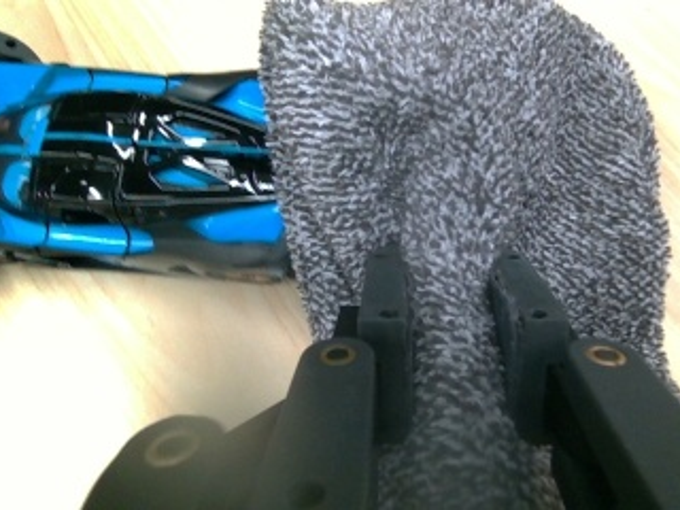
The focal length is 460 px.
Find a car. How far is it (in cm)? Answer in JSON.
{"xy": [113, 168], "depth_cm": 13.2}
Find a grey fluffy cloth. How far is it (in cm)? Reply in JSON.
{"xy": [462, 143], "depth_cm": 10.0}
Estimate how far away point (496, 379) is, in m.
0.08
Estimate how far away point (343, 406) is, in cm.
5.7
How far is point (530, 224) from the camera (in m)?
0.11
